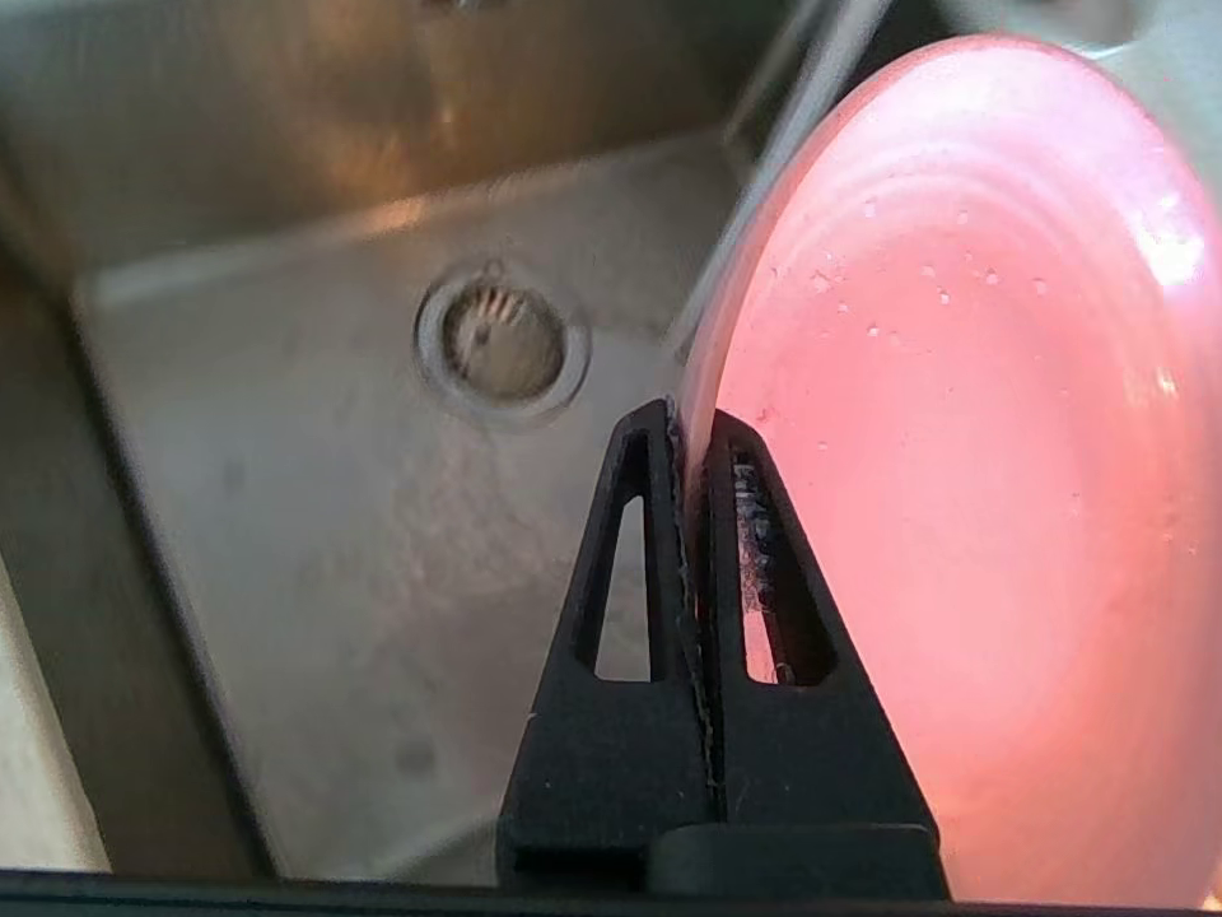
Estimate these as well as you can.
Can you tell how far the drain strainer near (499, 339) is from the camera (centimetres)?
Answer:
53.4cm
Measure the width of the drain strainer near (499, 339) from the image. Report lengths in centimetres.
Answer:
11.2cm
